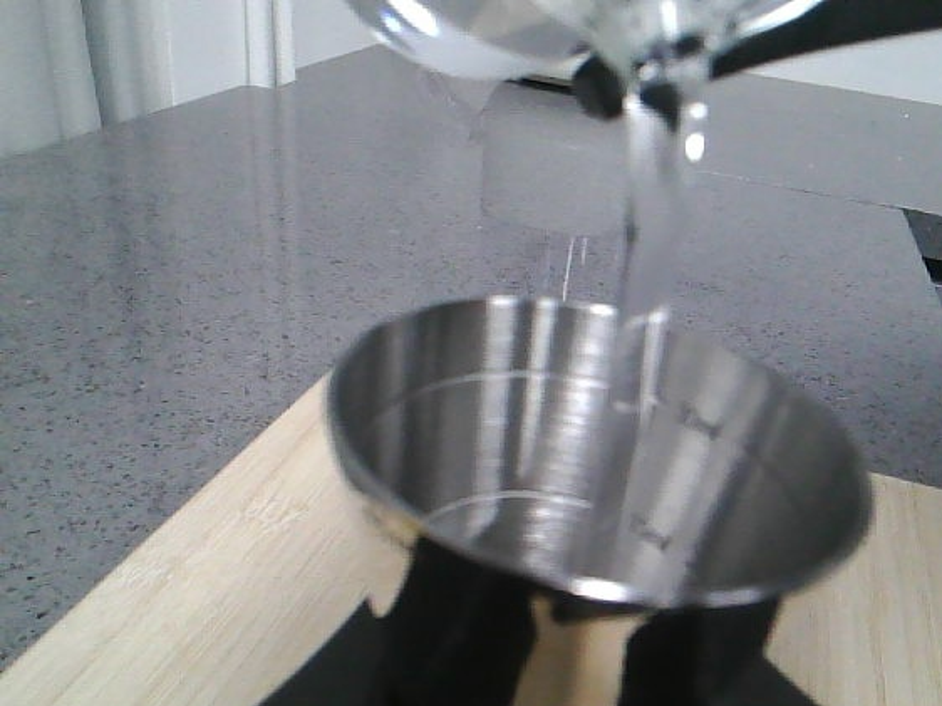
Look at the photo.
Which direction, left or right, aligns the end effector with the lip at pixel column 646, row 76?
For the lip at pixel column 646, row 76, it's right.
